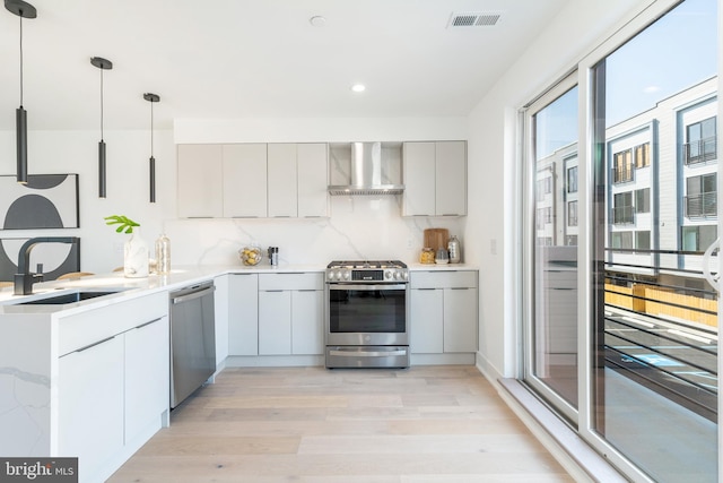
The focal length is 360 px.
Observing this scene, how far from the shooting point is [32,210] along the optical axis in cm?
392

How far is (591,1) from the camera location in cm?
173

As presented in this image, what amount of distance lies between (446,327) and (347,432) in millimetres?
1497

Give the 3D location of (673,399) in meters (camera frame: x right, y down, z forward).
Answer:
(1.26, 0.64, 1.46)

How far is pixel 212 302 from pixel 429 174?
2349 millimetres

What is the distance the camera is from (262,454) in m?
2.03

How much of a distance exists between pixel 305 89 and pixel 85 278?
220cm

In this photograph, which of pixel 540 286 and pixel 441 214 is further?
pixel 441 214

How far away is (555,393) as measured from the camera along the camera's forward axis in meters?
2.34

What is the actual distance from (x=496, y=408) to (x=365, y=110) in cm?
276

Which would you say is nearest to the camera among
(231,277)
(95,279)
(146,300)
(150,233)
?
(146,300)

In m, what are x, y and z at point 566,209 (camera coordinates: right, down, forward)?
(1.24, -0.19, 2.19)

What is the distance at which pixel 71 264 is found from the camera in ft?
13.0

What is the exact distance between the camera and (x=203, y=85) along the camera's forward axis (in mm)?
2854

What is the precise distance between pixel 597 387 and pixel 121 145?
4753 mm

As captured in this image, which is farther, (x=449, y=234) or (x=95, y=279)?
(x=449, y=234)

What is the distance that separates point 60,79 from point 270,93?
1.54m

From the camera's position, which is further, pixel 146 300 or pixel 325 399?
pixel 325 399

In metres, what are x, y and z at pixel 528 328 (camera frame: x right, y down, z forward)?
(1.24, 0.65, 2.69)

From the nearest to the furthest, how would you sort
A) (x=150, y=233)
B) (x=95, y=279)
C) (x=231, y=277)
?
1. (x=95, y=279)
2. (x=231, y=277)
3. (x=150, y=233)

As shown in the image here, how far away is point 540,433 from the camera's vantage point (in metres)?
2.12

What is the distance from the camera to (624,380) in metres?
1.72

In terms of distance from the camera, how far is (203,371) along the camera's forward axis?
275 cm
